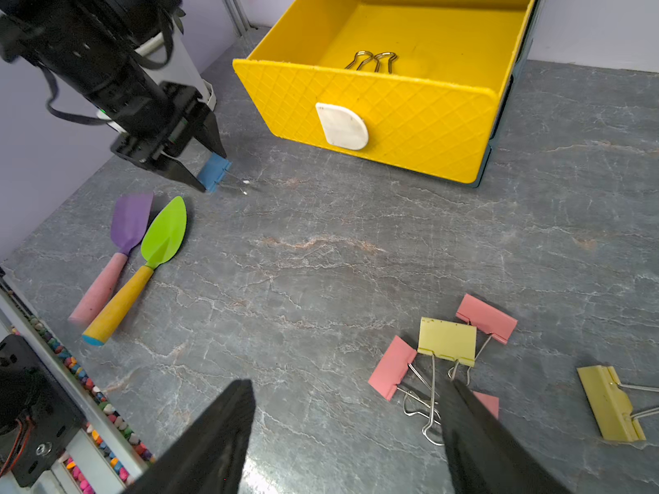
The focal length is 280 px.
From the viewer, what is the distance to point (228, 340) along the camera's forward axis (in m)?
0.336

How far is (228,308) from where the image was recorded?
356 mm

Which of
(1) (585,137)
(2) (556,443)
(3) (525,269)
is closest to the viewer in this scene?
(2) (556,443)

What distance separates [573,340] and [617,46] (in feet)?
1.375

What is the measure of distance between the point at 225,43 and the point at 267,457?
0.827 meters

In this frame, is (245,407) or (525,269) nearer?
(245,407)

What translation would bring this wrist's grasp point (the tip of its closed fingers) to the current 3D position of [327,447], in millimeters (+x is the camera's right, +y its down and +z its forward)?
(-7, 126, 168)

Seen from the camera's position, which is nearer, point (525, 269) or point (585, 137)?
point (525, 269)

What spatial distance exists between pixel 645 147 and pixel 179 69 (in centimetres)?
71.0

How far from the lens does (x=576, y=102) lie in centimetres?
37.7

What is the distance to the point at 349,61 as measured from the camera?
271 millimetres

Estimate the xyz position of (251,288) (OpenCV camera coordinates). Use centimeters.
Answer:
(-10.0, 4.9, 36.2)

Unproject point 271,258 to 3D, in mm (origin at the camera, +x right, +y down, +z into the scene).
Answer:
(-77, 13, 376)

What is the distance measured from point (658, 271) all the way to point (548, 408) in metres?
0.178

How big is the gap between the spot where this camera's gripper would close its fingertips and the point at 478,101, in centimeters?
14.6

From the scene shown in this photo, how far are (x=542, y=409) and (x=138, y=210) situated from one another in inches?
22.38

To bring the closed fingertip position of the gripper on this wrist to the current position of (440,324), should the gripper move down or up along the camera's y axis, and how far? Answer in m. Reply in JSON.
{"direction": "down", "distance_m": 0.021}

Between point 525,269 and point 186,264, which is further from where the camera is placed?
point 186,264

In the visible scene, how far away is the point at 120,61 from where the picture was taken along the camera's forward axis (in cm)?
24.0

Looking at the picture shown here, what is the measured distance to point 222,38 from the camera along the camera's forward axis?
699mm

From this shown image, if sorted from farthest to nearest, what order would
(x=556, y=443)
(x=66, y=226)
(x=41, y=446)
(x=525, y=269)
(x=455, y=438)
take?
(x=66, y=226) → (x=41, y=446) → (x=525, y=269) → (x=556, y=443) → (x=455, y=438)

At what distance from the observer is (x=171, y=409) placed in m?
0.316

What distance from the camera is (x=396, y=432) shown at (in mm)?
256

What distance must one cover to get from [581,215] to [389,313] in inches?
9.69

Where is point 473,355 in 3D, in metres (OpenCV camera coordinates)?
(0.131, 0.092, 0.247)

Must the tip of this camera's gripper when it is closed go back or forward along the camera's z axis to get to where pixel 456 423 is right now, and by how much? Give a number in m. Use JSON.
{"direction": "back", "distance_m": 0.019}

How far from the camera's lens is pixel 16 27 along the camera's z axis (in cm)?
18.7
